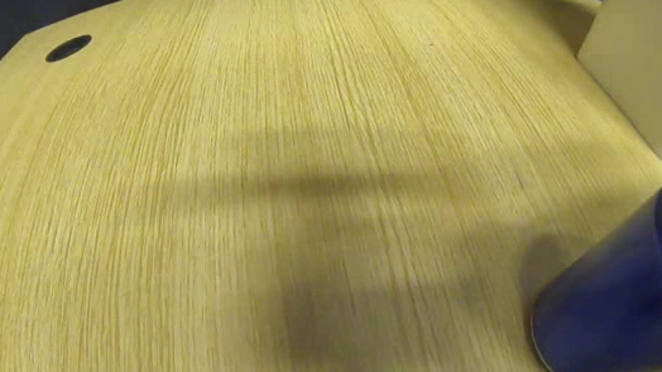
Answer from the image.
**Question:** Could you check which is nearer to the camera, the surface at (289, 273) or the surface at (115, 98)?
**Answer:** The surface at (289, 273)

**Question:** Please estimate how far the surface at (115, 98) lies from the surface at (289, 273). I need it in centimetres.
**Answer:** 19.2 cm

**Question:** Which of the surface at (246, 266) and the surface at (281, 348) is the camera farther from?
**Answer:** The surface at (246, 266)

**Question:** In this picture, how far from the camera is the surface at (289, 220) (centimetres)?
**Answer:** 18.6 cm

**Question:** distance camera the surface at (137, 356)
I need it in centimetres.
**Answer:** 14.3 cm

